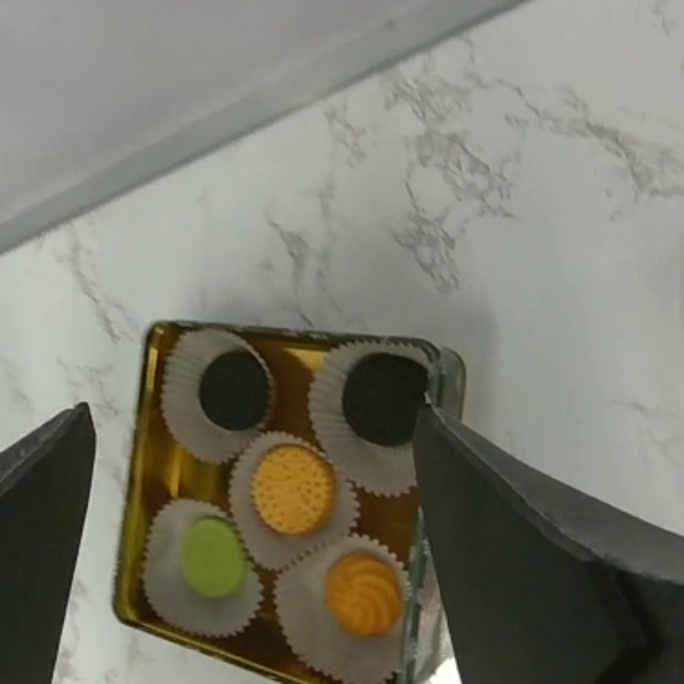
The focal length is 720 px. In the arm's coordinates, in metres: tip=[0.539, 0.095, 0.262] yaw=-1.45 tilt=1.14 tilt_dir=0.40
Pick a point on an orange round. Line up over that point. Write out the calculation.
Orange round: pixel (294, 490)
Spot straight below the gripper: (507, 453)
Offset right in the image ≈ -0.109 m
Offset up in the image ≈ -0.017 m
Image right, in the arm's axes = (cos(yaw), sin(yaw)) = (cos(-1.45), sin(-1.45)) = (0.121, -0.993)
Image up, in the arm's axes = (-sin(yaw), cos(yaw)) = (0.993, 0.121)
Move = offset right × image right + offset up × image up = -0.109 × (0.121, -0.993) + (-0.017) × (0.993, 0.121) = (-0.030, 0.106) m
Target = tip + move = (0.539, 0.095) + (-0.030, 0.106) = (0.509, 0.201) m
Distance to move = √((-0.030)² + 0.106²) = 0.110 m
Lined up before moving (within 0.02 m)? 0.110 ≥ 0.02, so no
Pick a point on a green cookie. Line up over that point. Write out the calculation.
Green cookie: pixel (213, 554)
Spot straight below the gripper: (507, 453)
Offset right in the image ≈ -0.165 m
Offset up in the image ≈ -0.054 m
Image right, in the arm's axes = (cos(yaw), sin(yaw)) = (cos(-1.45), sin(-1.45)) = (0.121, -0.993)
Image up, in the arm's axes = (-sin(yaw), cos(yaw)) = (0.993, 0.121)
Move = offset right × image right + offset up × image up = -0.165 × (0.121, -0.993) + (-0.054) × (0.993, 0.121) = (-0.074, 0.157) m
Target = tip + move = (0.539, 0.095) + (-0.074, 0.157) = (0.465, 0.252) m
Distance to move = √((-0.074)² + 0.157²) = 0.174 m
Lined up before moving (within 0.02 m)? 0.174 ≥ 0.02, so no
